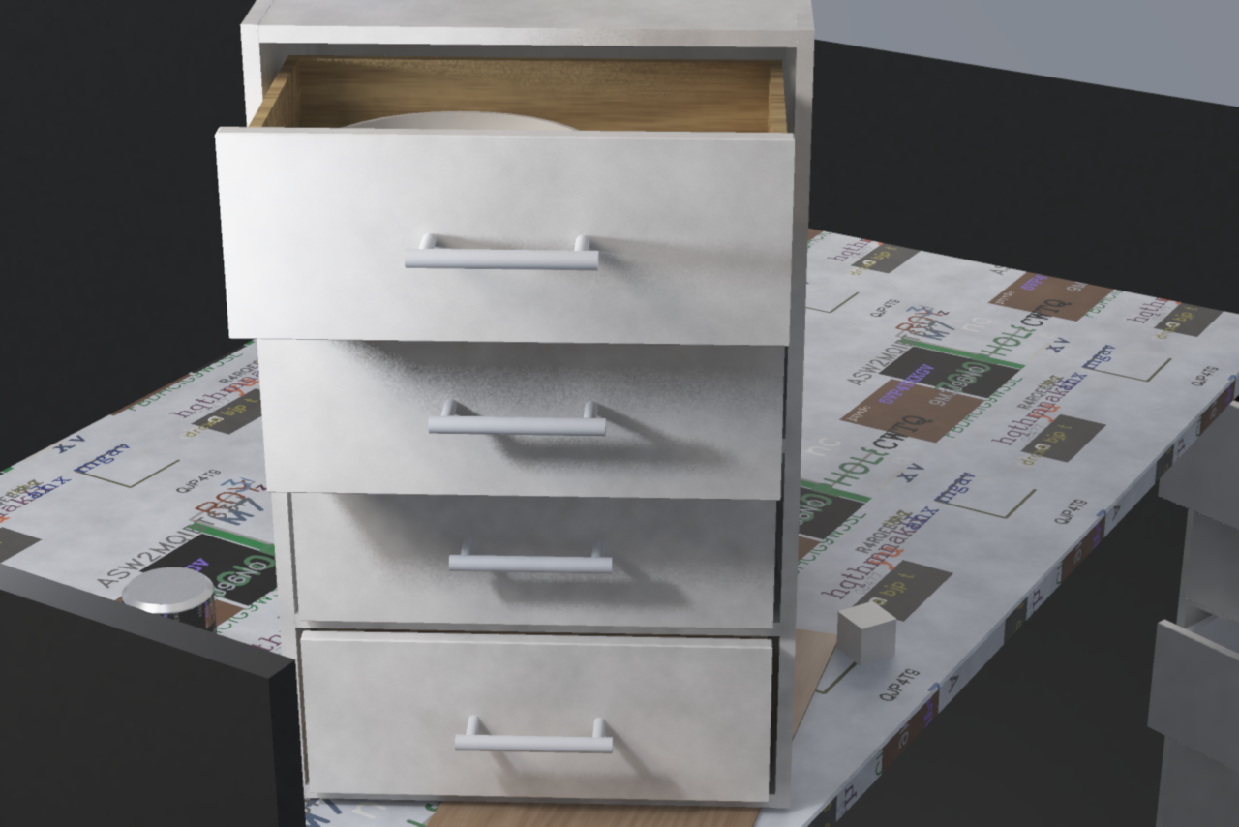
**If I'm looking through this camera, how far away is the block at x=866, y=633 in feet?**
Seen from the camera, the block at x=866, y=633 lies at a depth of 6.4 ft.

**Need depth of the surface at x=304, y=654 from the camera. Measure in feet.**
From the lens, the surface at x=304, y=654 is about 5.7 ft away.

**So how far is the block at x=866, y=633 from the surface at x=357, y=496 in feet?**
A string stretched from the block at x=866, y=633 to the surface at x=357, y=496 would measure 1.6 ft.

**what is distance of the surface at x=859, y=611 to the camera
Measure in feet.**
The estimated depth of the surface at x=859, y=611 from the camera is 6.5 ft.

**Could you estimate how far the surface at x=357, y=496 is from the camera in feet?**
The range from the camera to the surface at x=357, y=496 is 5.5 ft.

